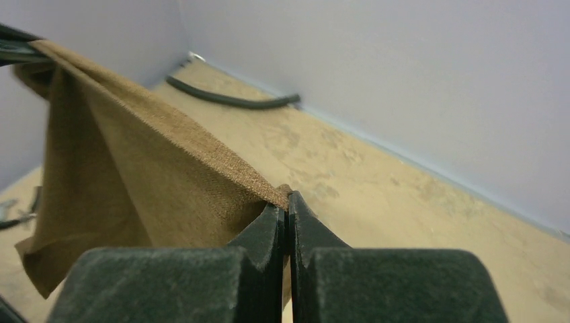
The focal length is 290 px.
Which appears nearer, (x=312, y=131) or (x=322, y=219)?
(x=322, y=219)

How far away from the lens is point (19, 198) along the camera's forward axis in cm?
60.6

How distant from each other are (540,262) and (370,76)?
54.2 centimetres

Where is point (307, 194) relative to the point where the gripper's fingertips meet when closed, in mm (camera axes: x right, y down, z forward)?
(40, 49, 520)

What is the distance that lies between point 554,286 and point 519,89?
0.41 meters

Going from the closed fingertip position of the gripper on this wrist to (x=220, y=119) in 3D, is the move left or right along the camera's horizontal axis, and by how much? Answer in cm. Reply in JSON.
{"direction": "left", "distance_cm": 18.7}

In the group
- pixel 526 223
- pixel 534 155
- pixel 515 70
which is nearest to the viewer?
pixel 515 70

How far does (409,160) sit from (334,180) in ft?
0.70

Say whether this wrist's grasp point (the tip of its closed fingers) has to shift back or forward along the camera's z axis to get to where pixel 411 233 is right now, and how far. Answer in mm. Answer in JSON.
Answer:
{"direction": "forward", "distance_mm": 483}

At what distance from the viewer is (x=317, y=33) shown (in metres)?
0.67

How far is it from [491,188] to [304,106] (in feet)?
1.69

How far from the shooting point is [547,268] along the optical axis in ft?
2.00

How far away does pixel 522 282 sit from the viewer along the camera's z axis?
0.59 meters

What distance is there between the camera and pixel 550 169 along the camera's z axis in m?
0.59

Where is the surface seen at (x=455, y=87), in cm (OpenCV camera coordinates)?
(33.1, -15.9, 58.2)

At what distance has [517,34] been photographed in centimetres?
47.6

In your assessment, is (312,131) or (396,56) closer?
(396,56)

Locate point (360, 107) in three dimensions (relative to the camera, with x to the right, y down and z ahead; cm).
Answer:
(17.7, -15.0, 73.9)

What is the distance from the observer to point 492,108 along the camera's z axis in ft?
1.87

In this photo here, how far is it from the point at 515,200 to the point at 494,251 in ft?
0.49

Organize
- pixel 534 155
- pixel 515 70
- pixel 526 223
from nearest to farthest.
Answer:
pixel 515 70 → pixel 534 155 → pixel 526 223

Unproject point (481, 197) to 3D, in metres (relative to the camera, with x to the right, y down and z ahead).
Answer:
(0.464, 0.075, 0.702)

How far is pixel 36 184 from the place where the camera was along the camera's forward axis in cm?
63.0

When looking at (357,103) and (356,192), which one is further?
(357,103)

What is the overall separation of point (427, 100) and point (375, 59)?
144mm

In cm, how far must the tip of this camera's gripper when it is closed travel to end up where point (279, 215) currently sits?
4.2

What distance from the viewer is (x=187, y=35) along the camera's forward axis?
2.965ft
